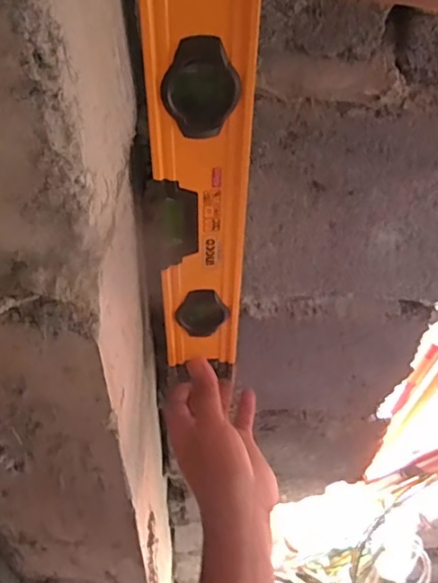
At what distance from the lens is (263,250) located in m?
0.424

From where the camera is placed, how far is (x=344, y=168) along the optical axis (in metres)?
0.361

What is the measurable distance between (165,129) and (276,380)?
1.086 feet

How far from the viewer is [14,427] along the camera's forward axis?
32.6 centimetres

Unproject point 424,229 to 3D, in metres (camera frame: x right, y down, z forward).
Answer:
(0.152, -0.046, 0.404)

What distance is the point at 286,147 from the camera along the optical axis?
13.74 inches

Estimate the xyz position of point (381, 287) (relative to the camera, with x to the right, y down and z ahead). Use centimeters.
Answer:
(13.5, -0.4, 45.7)

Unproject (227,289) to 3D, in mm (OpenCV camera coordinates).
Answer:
(7, -2, 417)

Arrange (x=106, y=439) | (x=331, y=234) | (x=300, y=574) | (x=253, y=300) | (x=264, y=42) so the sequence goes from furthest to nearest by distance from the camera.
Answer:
(x=300, y=574) > (x=253, y=300) > (x=331, y=234) > (x=106, y=439) > (x=264, y=42)

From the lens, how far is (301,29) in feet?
0.952

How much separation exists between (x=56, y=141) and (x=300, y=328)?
0.367 metres

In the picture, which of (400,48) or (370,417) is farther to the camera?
(370,417)

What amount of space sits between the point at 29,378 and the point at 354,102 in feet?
0.807

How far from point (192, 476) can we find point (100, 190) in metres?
0.307

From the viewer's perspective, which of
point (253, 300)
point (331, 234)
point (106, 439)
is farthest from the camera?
point (253, 300)

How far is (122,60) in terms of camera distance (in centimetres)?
25.5

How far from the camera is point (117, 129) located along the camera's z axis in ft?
0.785

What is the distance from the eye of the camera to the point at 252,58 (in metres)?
0.276

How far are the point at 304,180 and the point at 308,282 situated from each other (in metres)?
0.108

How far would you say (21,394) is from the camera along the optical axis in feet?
0.966

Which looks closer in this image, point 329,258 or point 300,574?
point 329,258

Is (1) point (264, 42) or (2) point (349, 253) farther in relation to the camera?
(2) point (349, 253)

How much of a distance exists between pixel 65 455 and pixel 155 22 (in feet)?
0.877
